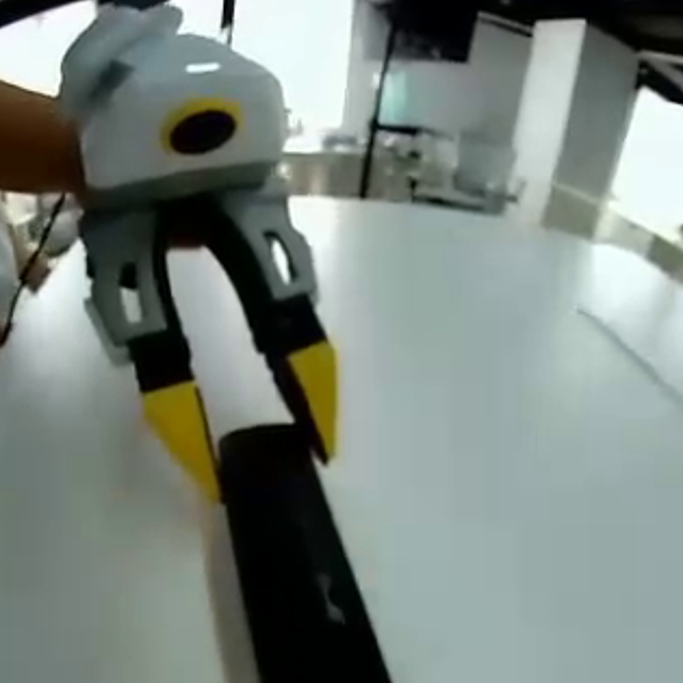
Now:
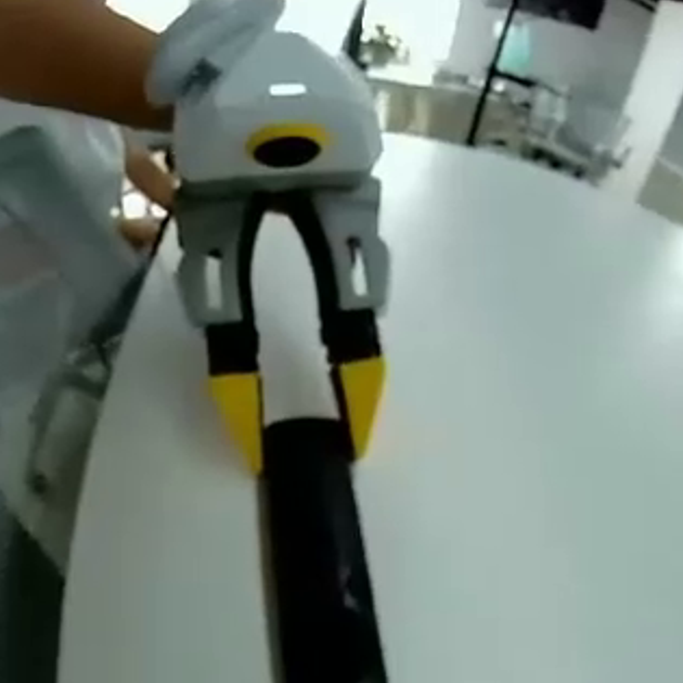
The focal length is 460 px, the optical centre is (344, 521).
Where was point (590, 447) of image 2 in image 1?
[467, 480]
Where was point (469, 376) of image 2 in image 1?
hidden
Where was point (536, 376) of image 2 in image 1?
[398, 411]
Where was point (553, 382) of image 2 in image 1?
[420, 415]
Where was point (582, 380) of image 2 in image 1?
[459, 406]
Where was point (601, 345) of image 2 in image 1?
[487, 366]
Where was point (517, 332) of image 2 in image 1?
[378, 369]
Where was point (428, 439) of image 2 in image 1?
hidden
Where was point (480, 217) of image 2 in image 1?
[356, 262]
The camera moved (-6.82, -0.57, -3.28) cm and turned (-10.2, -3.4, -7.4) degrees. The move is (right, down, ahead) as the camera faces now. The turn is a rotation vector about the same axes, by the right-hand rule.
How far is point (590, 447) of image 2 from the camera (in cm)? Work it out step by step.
In image 1: (467, 480)
Lens distortion: too large to triangulate
Depth ≈ 24.4 cm
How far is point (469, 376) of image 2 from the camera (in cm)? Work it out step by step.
In image 1: hidden, so can't triangulate
Depth ≈ 25.7 cm
